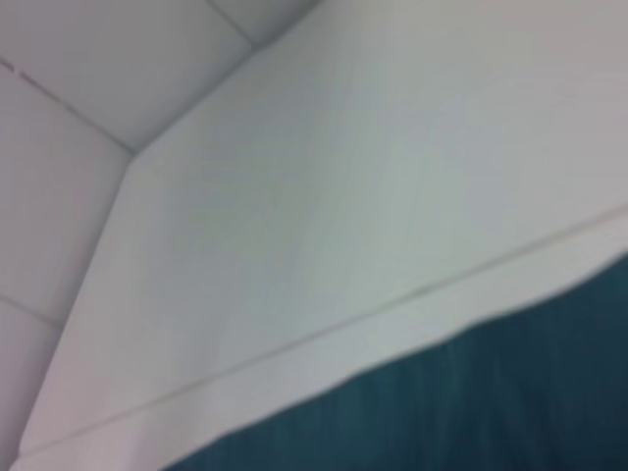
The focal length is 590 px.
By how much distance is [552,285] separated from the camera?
0.357 meters

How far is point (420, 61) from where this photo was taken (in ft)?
1.950

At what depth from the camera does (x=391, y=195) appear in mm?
517

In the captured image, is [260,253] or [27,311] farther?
[27,311]

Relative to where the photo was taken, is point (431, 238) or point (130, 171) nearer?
point (431, 238)

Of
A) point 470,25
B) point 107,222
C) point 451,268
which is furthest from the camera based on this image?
point 107,222

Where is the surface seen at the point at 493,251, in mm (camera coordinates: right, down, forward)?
(117, 10, 402)

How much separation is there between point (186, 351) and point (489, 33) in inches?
17.12

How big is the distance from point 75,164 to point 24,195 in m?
0.117

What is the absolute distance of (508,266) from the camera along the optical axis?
38.7cm

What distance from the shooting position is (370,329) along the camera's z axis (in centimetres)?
44.9

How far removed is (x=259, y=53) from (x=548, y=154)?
0.658 meters

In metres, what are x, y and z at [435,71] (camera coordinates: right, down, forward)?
(0.109, -0.158, 0.567)

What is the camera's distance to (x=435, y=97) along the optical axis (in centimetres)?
54.5

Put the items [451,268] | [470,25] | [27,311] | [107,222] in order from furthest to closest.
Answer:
[107,222]
[27,311]
[470,25]
[451,268]

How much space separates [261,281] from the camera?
0.601 meters

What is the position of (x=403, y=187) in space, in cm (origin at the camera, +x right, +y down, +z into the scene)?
(7.2, -4.2, 51.0)

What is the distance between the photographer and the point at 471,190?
44.7 centimetres

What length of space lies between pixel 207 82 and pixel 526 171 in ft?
2.449

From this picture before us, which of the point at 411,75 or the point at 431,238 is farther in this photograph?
the point at 411,75

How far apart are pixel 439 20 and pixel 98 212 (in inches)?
29.73

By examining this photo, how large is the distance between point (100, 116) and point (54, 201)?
186 millimetres

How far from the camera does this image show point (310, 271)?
547 millimetres
